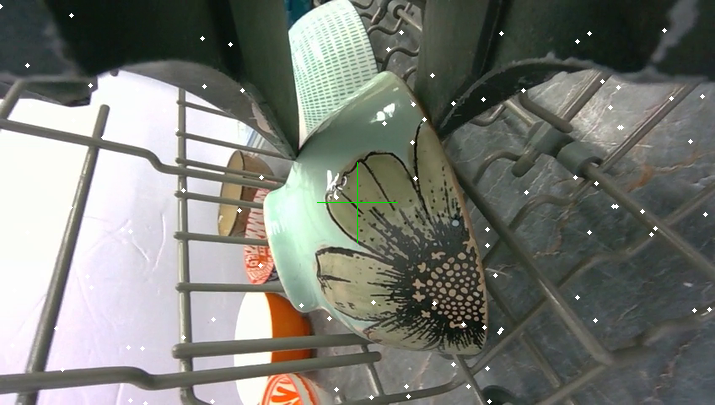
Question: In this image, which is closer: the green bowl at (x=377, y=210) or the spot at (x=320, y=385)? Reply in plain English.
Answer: Between the green bowl at (x=377, y=210) and the spot at (x=320, y=385), the one more in the foreground is the green bowl at (x=377, y=210).

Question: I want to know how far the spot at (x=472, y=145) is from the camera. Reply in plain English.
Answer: The spot at (x=472, y=145) sits 9 in from the camera.

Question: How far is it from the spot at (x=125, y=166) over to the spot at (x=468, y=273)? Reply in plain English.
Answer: From the spot at (x=125, y=166) to the spot at (x=468, y=273) it is 27 in.

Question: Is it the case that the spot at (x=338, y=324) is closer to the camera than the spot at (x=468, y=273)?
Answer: no

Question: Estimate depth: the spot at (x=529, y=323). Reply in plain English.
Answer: The distance between the lens and the spot at (x=529, y=323) is 7 in.

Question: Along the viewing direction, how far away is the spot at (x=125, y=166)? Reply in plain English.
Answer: The spot at (x=125, y=166) has a depth from the camera of 25 in.

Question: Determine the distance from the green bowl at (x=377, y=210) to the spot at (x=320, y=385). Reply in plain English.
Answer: The spot at (x=320, y=385) lies at a distance from the green bowl at (x=377, y=210) of about 12 in.

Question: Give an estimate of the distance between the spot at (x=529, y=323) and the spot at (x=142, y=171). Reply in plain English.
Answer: The distance from the spot at (x=529, y=323) to the spot at (x=142, y=171) is 26 in.

